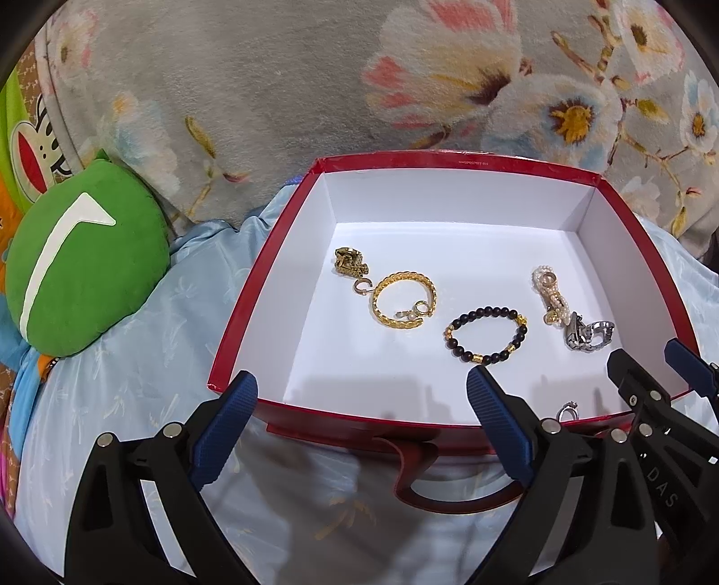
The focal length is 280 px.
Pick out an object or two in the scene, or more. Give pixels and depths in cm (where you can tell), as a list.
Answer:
- green cushion [86, 266]
- dark gold trinket [349, 263]: 27.6 cm
- pale blue sheet [148, 360]: 23.4 cm
- gold chain bracelet [403, 299]
- red box [265, 275]: 18.8 cm

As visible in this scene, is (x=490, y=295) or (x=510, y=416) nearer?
(x=510, y=416)

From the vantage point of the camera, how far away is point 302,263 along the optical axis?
246 millimetres

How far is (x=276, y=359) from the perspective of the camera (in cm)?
19.7

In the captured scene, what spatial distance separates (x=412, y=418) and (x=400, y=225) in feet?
0.706

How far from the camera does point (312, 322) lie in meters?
0.248

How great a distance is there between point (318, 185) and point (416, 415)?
235mm

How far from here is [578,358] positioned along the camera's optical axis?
18.1 centimetres

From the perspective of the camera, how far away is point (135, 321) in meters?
0.274

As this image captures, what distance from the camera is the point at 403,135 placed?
0.289m

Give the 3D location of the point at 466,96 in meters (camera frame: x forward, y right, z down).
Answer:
(0.233, 0.118, -0.216)

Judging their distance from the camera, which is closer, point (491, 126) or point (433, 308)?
point (433, 308)

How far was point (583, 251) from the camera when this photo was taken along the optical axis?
0.810 ft

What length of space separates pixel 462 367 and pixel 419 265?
11.2 centimetres

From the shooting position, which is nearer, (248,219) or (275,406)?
(275,406)

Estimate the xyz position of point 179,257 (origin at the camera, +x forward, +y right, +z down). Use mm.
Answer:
(374, -289, -55)

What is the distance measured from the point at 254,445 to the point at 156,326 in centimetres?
20.1

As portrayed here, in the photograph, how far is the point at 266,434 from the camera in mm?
179
